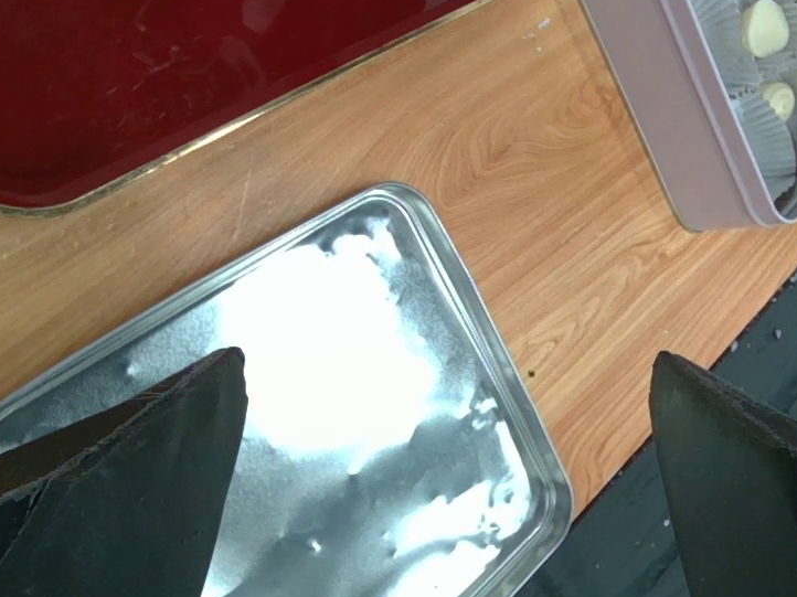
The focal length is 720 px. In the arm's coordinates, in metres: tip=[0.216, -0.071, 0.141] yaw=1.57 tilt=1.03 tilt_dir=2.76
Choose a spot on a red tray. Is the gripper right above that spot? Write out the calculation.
Red tray: pixel (66, 30)
Where the gripper would land: (257, 348)
Error right in the picture ≈ -0.066 m
Error up in the picture ≈ 0.104 m
Picture right, in the arm's axes = (cos(yaw), sin(yaw)) = (cos(1.57), sin(1.57)) = (0.001, 1.000)
Picture up, in the arm's axes = (-sin(yaw), cos(yaw)) = (-1.000, 0.001)
Move = error right * picture right + error up * picture up = -0.066 * (0.001, 1.000) + 0.104 * (-1.000, 0.001) = (-0.104, -0.066) m
Target = tip + move = (0.216, -0.071) + (-0.104, -0.066) = (0.112, -0.137) m
Distance to move = sqrt((-0.104)^2 + (-0.066)^2) = 0.123 m
Lined up (within 0.02 m)? 0.123 >= 0.02, so no
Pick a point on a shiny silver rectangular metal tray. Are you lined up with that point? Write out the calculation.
Shiny silver rectangular metal tray: pixel (400, 501)
Where the gripper would land: (257, 348)
Error right in the picture ≈ 0.061 m
Error up in the picture ≈ -0.064 m
Picture right, in the arm's axes = (cos(yaw), sin(yaw)) = (cos(1.57), sin(1.57)) = (0.001, 1.000)
Picture up, in the arm's axes = (-sin(yaw), cos(yaw)) = (-1.000, 0.001)
Move = error right * picture right + error up * picture up = 0.061 * (0.001, 1.000) + (-0.064) * (-1.000, 0.001) = (0.064, 0.061) m
Target = tip + move = (0.216, -0.071) + (0.064, 0.061) = (0.280, -0.010) m
Distance to move = sqrt(0.064^2 + 0.061^2) = 0.088 m
Lined up (within 0.02 m)? 0.088 >= 0.02, so no
